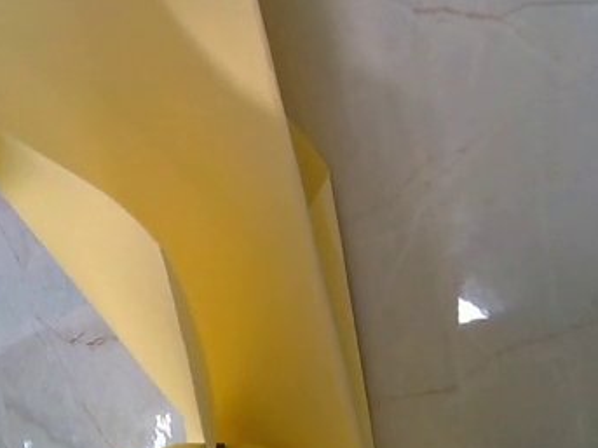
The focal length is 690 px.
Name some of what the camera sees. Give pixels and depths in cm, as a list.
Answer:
- curled sheet [154,98]: 9.5 cm

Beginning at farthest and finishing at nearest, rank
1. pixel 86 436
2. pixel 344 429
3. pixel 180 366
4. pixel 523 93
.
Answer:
pixel 86 436 → pixel 180 366 → pixel 344 429 → pixel 523 93

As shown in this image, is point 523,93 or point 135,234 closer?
point 523,93

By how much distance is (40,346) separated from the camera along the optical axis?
6.05 inches

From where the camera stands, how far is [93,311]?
0.130 metres

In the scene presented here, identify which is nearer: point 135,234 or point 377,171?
point 377,171

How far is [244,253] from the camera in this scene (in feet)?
0.279

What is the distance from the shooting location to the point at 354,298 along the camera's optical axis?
0.259ft

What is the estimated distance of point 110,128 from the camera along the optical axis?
10.7 centimetres

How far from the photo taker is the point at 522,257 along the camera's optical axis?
0.208 ft

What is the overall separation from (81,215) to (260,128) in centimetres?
5.7

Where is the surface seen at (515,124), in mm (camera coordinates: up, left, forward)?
(9, -18, 62)

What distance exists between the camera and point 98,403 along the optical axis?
0.135 meters

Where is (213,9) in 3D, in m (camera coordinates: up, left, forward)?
(0.026, 0.010, 0.083)

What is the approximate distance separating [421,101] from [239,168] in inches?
0.97

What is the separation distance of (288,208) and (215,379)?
0.029 metres

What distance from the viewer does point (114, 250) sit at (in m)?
0.118

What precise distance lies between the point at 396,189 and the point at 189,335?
0.039m
